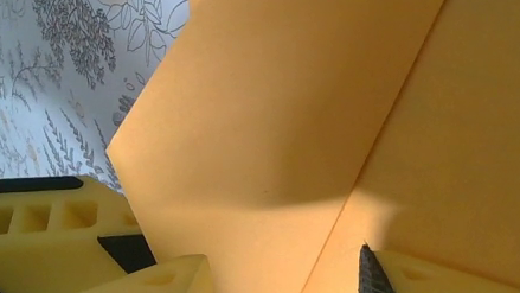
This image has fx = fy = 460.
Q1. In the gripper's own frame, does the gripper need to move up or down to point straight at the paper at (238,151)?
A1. Up.

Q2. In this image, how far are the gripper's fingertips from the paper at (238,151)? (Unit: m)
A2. 0.027 meters.

